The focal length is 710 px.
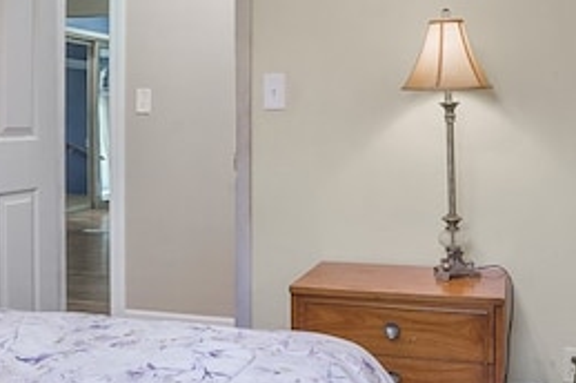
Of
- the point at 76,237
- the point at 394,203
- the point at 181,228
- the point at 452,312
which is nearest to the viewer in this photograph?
the point at 452,312

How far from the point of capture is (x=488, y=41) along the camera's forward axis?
7.52ft

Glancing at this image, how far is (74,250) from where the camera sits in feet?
19.1

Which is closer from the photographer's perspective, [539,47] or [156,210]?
[539,47]

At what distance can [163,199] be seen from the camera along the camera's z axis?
373cm

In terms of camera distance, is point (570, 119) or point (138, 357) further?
point (570, 119)

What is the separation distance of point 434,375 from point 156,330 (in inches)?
40.6

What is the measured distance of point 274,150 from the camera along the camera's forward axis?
2532 mm

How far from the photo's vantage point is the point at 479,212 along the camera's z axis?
2.35m

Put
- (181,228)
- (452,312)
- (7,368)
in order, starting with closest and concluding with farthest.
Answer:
(7,368) < (452,312) < (181,228)

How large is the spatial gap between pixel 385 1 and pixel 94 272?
3437 millimetres

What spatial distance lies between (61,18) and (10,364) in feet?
6.34

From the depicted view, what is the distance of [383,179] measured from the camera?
95.5 inches

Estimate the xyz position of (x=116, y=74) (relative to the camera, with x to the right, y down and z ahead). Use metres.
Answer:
(-0.90, -0.63, 3.72)

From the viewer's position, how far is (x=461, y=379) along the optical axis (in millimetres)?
2045

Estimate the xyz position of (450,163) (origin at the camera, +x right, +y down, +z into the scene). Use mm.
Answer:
(513, -92, 2207)

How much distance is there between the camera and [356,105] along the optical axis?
243 centimetres

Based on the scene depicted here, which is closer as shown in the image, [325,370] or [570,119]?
[325,370]

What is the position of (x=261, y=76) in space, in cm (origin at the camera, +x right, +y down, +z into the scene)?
(-9, -42, 252)

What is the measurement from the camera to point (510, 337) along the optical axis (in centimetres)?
237

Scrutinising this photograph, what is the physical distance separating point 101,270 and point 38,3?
2.88 meters

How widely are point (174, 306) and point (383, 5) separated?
2.06 metres

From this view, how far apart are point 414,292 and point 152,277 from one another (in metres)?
2.03
